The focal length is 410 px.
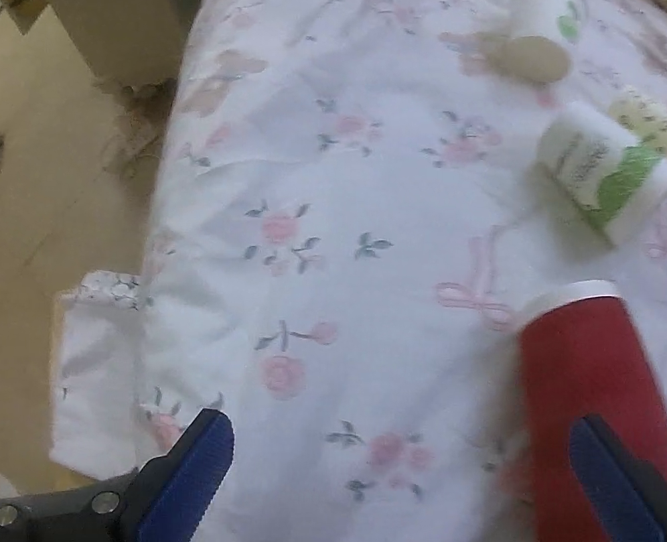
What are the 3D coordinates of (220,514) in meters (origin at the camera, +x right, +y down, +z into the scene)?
(-0.055, 0.107, 0.157)

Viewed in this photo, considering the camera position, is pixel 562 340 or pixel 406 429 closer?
pixel 562 340

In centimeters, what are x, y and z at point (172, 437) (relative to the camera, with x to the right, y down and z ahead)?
(-7.9, 7.6, 17.4)

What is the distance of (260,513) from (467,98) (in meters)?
0.288

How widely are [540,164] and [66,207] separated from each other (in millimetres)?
972

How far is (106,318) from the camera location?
0.556 meters

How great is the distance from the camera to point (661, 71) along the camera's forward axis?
11.44 inches

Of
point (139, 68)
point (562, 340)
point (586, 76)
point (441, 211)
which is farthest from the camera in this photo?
point (139, 68)

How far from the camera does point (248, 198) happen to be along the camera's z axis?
22.7cm

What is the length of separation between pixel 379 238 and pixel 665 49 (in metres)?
0.412

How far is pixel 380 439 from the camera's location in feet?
0.610

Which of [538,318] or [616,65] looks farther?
[616,65]

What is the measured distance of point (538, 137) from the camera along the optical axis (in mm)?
256

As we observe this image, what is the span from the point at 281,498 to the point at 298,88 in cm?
23.7

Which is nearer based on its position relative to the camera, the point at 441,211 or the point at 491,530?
the point at 491,530

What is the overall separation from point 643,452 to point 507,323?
0.347 feet

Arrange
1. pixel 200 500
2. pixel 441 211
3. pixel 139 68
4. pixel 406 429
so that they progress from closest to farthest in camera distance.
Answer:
pixel 200 500
pixel 406 429
pixel 441 211
pixel 139 68

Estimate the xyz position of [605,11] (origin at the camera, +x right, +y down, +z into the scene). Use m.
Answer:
(0.287, -0.304, 0.320)

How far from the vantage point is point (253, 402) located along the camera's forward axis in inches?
7.15

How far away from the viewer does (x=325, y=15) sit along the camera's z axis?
11.16 inches

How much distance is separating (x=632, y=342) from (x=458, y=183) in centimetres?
14.0

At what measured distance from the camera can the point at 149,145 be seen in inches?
33.36

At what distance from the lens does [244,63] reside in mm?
263
